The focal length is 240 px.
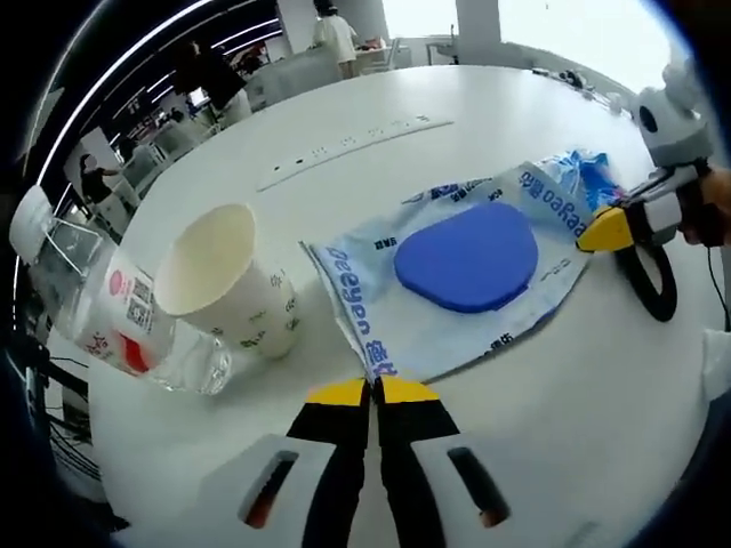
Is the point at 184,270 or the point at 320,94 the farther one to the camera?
the point at 320,94

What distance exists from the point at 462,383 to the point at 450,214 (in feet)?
0.408

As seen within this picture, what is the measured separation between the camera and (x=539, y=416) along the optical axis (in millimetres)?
94

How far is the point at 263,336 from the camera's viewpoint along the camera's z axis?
112mm

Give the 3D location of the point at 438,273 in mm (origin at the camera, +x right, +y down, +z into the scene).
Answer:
(40, 1, 146)

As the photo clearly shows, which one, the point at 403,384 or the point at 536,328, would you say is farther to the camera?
the point at 536,328

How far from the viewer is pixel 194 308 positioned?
7.5cm

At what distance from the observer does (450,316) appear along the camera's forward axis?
134 mm

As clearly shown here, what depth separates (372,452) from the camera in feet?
0.336

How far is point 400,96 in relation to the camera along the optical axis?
0.408 metres

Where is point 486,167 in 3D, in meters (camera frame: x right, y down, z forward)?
(0.121, -0.112, 0.221)

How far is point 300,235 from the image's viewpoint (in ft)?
0.668

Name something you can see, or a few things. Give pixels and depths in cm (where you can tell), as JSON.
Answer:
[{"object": "clear water bottle", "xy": [103, 314]}, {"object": "white table", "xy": [343, 113], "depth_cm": 38.4}, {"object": "paper cup", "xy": [223, 280]}, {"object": "grey inlaid strip", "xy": [343, 148], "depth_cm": 28.7}]

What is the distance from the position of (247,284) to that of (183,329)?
6.5 cm

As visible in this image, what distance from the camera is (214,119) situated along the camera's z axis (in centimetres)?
164.6

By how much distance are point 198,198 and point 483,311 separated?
428 millimetres

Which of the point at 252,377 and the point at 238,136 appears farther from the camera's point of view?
the point at 238,136

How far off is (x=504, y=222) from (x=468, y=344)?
9.8cm
